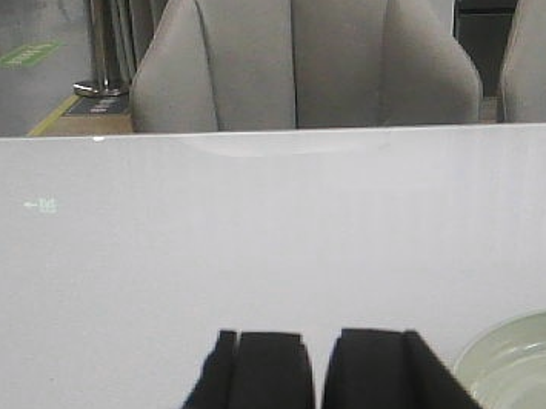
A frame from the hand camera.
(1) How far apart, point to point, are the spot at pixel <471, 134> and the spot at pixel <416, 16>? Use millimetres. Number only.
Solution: 304
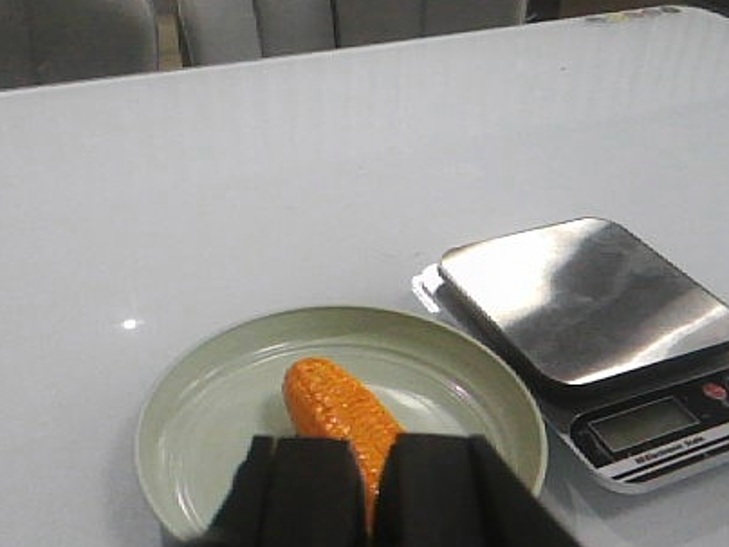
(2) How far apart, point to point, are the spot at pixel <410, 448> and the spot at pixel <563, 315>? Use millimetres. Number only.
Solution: 400
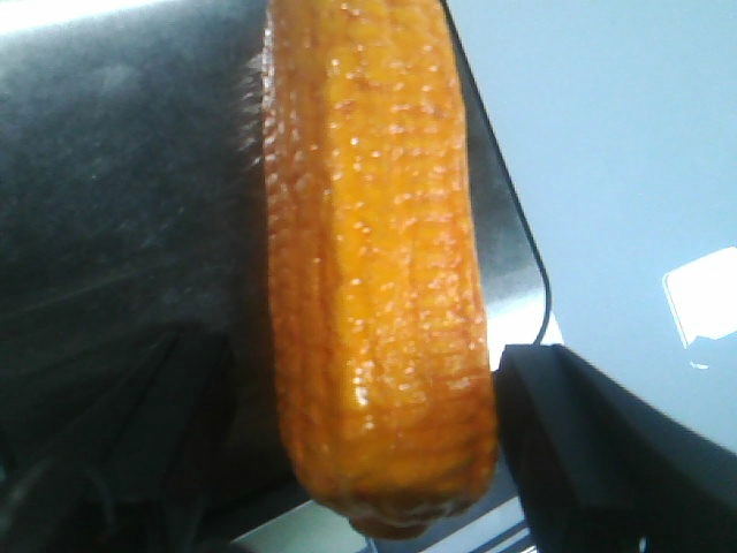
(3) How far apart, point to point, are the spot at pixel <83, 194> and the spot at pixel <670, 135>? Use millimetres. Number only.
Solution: 209
